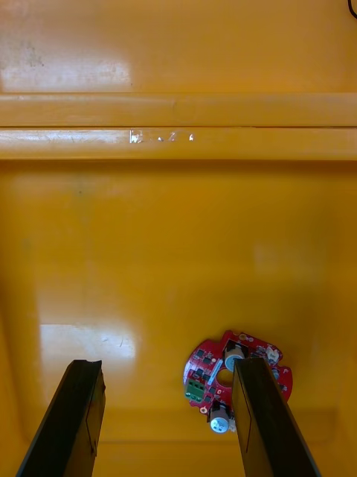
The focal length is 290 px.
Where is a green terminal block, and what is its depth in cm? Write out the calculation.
Location: (193, 390)
Edge pixels: (185, 388), (203, 393)
Size in pixels = sqrt((203 - 185)^2 + (393 - 388)^2) = 19 px
Actual size: about 1.7 cm
Distance = focal length * actual size / size in pixels = 290 * 1.7 / 19 = 25.9 cm
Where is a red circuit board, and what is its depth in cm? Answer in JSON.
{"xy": [204, 365], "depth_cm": 25.0}
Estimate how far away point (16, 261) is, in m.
0.23
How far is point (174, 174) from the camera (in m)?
0.21
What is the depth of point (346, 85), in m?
0.19
